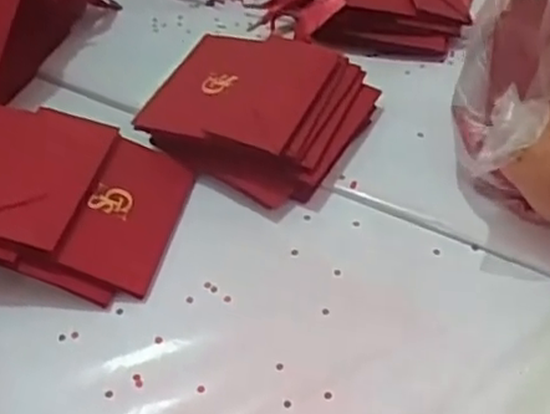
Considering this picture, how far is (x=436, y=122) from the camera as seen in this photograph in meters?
0.678

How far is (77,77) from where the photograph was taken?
0.729m

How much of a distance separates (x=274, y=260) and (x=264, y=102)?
136 mm

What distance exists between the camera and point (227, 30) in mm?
799

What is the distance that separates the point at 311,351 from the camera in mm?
516

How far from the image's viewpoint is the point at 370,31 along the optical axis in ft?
2.459

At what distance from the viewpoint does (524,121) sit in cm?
52.5

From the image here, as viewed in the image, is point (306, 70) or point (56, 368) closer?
point (56, 368)

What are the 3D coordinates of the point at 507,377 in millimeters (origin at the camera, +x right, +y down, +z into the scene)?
(159, 117, 501)

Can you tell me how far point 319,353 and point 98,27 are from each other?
0.460 metres

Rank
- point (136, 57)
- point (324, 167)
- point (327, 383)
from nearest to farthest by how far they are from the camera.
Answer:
point (327, 383), point (324, 167), point (136, 57)

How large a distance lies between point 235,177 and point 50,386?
0.216 metres

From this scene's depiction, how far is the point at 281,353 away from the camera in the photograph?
51.4cm

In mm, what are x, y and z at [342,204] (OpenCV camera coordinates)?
(56, -2, 613)

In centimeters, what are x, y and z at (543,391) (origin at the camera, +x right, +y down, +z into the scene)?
(18.0, 12.4, 49.2)

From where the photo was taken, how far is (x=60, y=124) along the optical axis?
2.013 ft

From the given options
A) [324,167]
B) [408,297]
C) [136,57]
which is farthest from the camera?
[136,57]

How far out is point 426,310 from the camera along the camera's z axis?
54.0 centimetres

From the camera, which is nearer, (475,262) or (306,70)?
(475,262)

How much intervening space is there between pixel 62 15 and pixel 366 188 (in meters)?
0.350

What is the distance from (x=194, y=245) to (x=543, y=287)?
0.266 m

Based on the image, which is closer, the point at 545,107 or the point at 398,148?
the point at 545,107

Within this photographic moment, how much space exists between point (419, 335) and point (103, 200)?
26.1 centimetres
